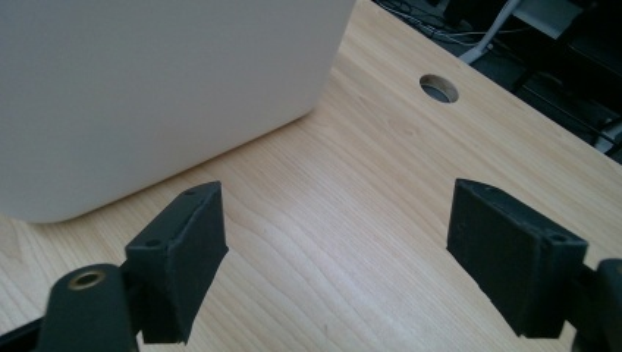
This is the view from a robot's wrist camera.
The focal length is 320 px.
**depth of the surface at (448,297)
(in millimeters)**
About 228 mm.

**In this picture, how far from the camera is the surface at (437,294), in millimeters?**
About 227 mm.

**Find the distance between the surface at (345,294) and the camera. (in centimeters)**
About 21.3 cm.

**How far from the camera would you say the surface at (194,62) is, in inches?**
About 6.3 in.

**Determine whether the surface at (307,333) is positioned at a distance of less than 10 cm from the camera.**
No.

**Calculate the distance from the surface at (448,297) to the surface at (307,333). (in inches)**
About 4.2 in.

